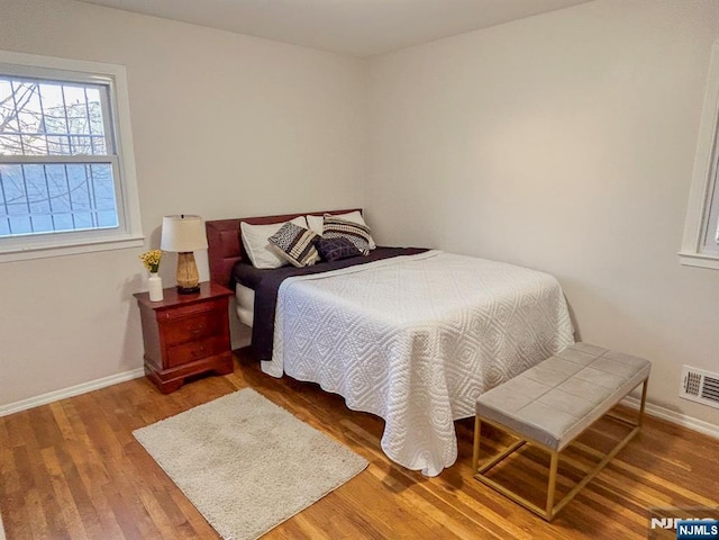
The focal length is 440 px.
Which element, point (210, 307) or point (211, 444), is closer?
point (211, 444)

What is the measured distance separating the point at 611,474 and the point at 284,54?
11.5 feet

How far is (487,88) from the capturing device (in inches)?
123

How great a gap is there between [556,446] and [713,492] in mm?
900

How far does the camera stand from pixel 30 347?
2635 mm

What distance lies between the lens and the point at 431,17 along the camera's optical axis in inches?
113

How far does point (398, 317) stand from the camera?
205 centimetres

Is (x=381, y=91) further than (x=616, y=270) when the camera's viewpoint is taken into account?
Yes

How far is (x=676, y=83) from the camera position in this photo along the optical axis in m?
2.29

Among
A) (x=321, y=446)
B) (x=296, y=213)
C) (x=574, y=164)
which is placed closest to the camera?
(x=321, y=446)

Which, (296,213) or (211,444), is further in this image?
(296,213)

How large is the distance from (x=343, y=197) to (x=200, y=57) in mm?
1619

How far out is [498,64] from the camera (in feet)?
9.95

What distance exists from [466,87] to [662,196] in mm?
1532

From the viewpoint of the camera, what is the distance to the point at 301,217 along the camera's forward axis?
141 inches

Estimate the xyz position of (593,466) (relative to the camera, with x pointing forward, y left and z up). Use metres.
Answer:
(2.12, -1.13, -0.95)

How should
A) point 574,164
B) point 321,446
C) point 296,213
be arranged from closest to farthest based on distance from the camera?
point 321,446 < point 574,164 < point 296,213

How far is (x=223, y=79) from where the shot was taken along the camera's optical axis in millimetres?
3176

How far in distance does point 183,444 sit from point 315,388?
88cm

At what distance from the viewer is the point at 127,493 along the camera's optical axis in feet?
6.42

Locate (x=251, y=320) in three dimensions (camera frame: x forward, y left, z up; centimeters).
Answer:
(308, 76, -35)

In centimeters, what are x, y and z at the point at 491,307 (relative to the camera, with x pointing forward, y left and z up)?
(228, -68, -20)

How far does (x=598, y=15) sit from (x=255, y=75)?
2311 millimetres
